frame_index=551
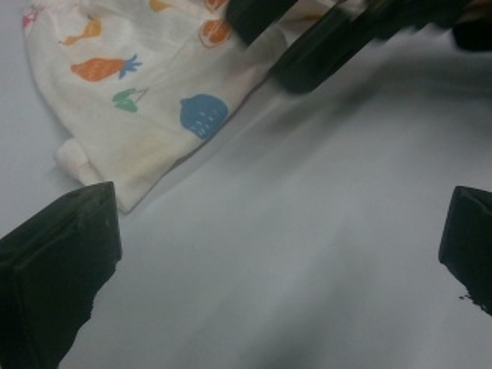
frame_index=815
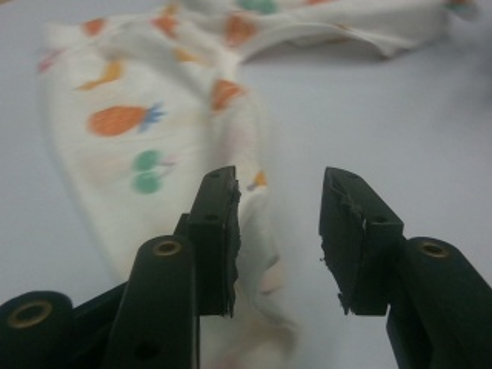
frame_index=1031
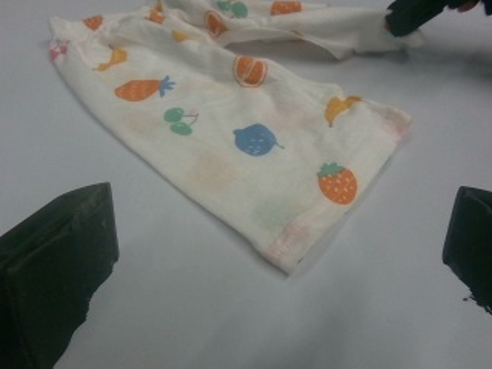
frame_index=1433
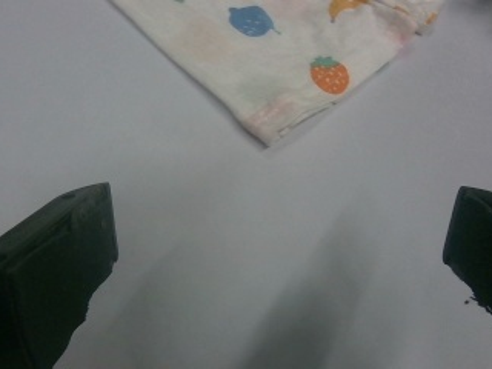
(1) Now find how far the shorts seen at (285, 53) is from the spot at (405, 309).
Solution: approx. 14.6 centimetres
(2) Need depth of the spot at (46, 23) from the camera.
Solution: approx. 16.5 centimetres
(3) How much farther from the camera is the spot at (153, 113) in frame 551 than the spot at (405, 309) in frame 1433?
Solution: 7.0 centimetres
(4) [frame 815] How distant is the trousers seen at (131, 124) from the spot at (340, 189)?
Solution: approx. 15.7 centimetres
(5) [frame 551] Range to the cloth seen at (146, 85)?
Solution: approx. 21.3 centimetres
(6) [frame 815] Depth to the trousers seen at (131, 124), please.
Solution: approx. 20.6 centimetres
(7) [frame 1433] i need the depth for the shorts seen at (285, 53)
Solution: approx. 19.3 centimetres
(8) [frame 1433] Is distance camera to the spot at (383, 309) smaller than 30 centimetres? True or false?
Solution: true
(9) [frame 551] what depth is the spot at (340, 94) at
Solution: approx. 22.6 centimetres
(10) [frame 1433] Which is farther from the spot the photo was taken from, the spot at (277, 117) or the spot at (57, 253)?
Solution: the spot at (277, 117)
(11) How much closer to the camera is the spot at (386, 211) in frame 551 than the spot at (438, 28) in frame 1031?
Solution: 21.7 centimetres
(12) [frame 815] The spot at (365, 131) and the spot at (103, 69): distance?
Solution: approx. 18.6 centimetres
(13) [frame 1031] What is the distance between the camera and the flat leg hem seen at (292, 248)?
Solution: approx. 16.4 centimetres
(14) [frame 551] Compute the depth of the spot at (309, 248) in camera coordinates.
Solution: approx. 15.4 centimetres
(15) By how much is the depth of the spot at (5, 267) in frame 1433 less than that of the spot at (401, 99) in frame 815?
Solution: 18.1 centimetres
